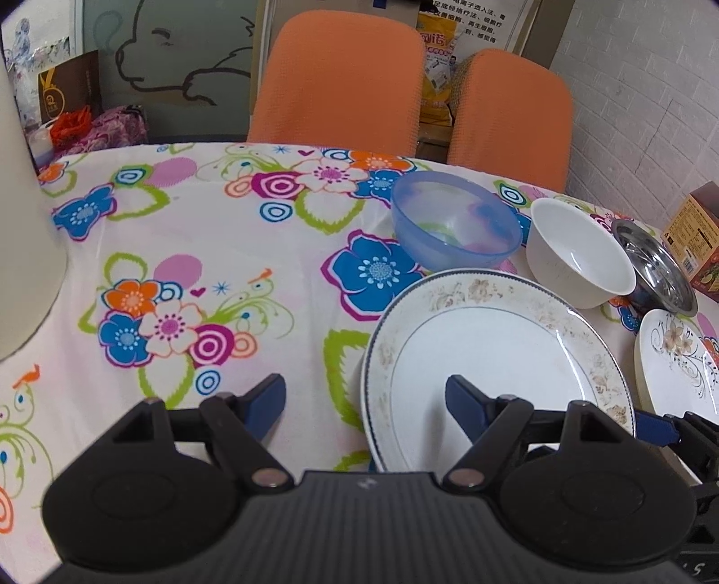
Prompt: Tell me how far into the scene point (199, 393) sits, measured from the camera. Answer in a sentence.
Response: From where the picture was taken, point (199, 393) is about 152 mm away.

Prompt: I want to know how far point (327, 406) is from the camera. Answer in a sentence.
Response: Seen from the camera, point (327, 406) lies at a depth of 164 mm.

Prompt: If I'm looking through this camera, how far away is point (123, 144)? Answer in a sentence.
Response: The distance from the camera to point (123, 144) comes out to 845 mm.

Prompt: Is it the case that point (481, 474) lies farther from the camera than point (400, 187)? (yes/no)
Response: no

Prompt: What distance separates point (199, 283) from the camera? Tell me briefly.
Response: In camera coordinates, point (199, 283) has a depth of 196 mm.

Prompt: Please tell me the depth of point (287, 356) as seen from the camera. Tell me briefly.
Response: From the lens, point (287, 356) is about 177 mm away.

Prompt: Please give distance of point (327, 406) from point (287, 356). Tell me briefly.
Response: Straight-line distance, point (327, 406) to point (287, 356): 35 mm.

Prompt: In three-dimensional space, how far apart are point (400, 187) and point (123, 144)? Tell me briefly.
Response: The distance from point (400, 187) to point (123, 144) is 1178 mm.

